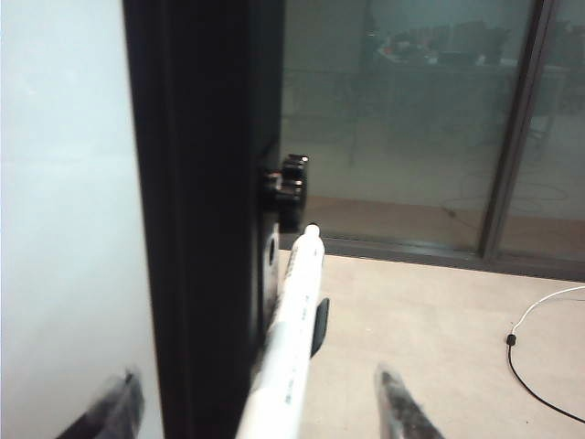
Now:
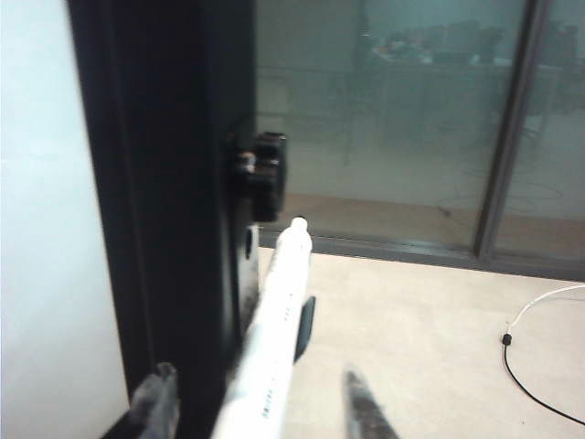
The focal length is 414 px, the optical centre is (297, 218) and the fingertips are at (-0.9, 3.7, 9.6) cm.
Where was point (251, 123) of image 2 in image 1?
[277, 147]
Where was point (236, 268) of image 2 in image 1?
[262, 274]
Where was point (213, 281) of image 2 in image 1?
[243, 286]
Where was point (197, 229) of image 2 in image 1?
[232, 240]
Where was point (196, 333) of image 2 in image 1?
[226, 331]
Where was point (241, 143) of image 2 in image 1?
[270, 164]
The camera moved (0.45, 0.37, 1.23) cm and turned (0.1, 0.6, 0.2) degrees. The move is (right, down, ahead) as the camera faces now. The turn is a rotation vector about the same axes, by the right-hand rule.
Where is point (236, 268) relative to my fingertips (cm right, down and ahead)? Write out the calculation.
In image 1: (262, 274)
Lens distortion: small
Without the rotation = (262, 274) rotated by (-0.1, -0.6, -0.2) degrees = (258, 275)
Parallax in x = 258 - 236 = 22 px
Pixels from centre = 258 - 297 = -39 px
Depth = (focal length * move right - pixels from centre * move ahead) / parallax = (414 * 0.45 - (-39) * 1.23) / 22 = (186.3 - (-47.97)) / 22 = 234.27 / 22 = 10.6 cm
Right of the camera = (x - centre x) * depth / focal length = (236 - 297) * 10.6 / 414 = -1.6 cm
Down from the camera = (y - centre y) * depth / focal length = (268 - 218) * 10.6 / 414 = 1.3 cm
Offset = (right, down, depth) - fingertips = (-1.6, 1.3, 10.6) - (-0.9, 3.7, 9.6) = (-0.7, -2.4, 1.0) cm
If I closed now, would that point be between the fingertips? no
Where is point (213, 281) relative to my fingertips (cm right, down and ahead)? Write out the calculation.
In image 1: (243, 286)
Lens distortion: small
Without the rotation = (243, 286) rotated by (-0.1, -0.6, -0.2) degrees = (239, 287)
Parallax in x = 239 - 213 = 26 px
Pixels from centre = 239 - 297 = -58 px
Depth = (focal length * move right - pixels from centre * move ahead) / parallax = (414 * 0.45 - (-58) * 1.23) / 26 = (186.3 - (-71.34)) / 26 = 257.64 / 26 = 9.9 cm
Right of the camera = (x - centre x) * depth / focal length = (213 - 297) * 9.9 / 414 = -2.0 cm
Down from the camera = (y - centre y) * depth / focal length = (281 - 218) * 9.9 / 414 = 1.5 cm
Offset = (right, down, depth) - fingertips = (-2.0, 1.5, 9.9) - (-0.9, 3.7, 9.6) = (-1.1, -2.2, 0.3) cm
If I closed now, would that point be between the fingertips? maybe
